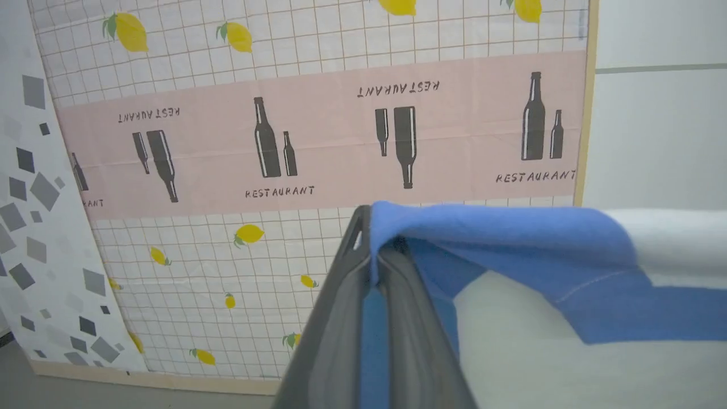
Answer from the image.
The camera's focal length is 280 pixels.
### width of the pink poster in inches?
11.8

### How long is the pink poster in inches?
48.7

### Tell me how far into the scene the pink poster sits, measured from the camera. I need it in inches.
24.2

